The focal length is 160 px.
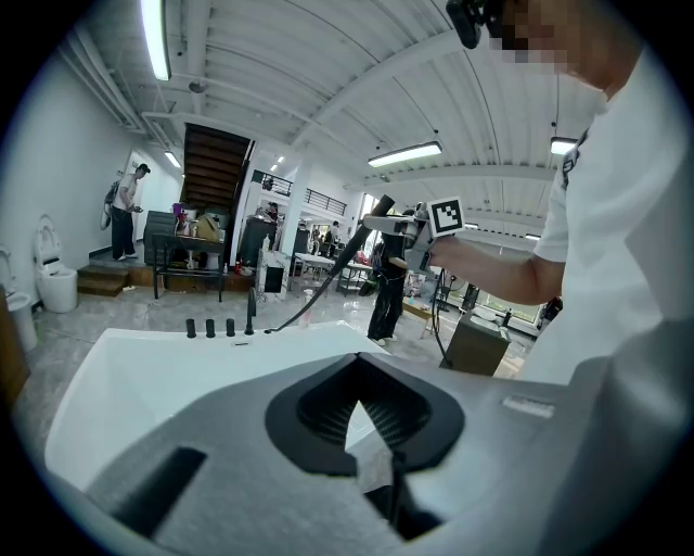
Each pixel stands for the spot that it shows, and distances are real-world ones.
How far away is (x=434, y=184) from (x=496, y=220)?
1953 millimetres

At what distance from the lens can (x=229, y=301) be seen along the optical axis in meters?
2.127

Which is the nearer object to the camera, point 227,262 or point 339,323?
point 339,323

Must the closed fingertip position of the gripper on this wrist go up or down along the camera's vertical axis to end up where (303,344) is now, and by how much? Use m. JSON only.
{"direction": "down", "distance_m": 0.336}

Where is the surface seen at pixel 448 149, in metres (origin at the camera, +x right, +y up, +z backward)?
(1.436, 1.859, -1.840)

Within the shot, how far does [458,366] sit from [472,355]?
16.9 centimetres

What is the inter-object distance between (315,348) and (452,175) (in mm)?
3092

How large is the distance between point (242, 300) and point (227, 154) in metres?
2.943

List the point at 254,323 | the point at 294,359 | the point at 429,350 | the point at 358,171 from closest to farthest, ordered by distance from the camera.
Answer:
1. the point at 294,359
2. the point at 254,323
3. the point at 429,350
4. the point at 358,171

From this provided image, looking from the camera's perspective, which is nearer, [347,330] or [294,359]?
[294,359]

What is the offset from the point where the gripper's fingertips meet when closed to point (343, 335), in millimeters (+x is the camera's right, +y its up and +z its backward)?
(-58, -350, -968)

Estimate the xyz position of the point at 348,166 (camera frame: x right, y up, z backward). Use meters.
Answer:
(-0.043, 2.461, -3.300)

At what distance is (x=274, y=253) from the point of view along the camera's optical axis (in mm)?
2426

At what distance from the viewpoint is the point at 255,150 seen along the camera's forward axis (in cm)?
233.0

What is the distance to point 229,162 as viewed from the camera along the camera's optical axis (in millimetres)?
2573

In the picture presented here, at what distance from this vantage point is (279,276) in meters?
2.536

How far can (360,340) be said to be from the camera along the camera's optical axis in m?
1.049

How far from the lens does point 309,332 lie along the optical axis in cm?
99.6

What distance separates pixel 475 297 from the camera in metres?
4.399

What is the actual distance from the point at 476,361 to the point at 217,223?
461.5 centimetres

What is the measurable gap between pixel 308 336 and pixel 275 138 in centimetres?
318.6

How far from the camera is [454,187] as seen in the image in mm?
2854

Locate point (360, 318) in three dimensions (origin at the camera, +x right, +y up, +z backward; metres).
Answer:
(0.179, -0.765, -2.857)

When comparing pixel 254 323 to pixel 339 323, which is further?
pixel 254 323

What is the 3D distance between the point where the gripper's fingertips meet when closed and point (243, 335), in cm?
90.7

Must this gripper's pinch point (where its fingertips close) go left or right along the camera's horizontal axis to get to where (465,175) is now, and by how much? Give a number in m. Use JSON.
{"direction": "right", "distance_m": 1.809}

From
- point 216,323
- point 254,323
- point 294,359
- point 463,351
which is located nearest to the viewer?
point 294,359
